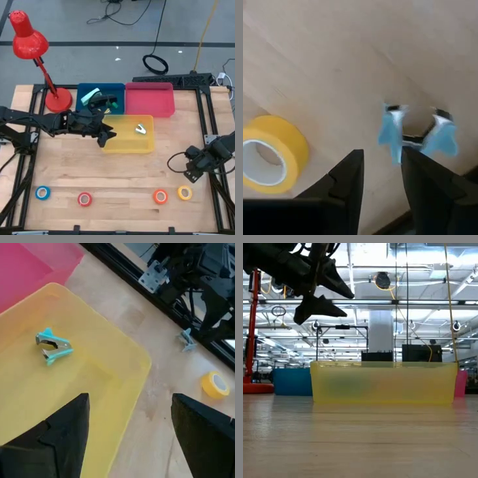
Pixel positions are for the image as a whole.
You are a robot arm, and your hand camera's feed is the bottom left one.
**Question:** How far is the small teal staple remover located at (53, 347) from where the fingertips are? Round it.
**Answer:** 23cm.

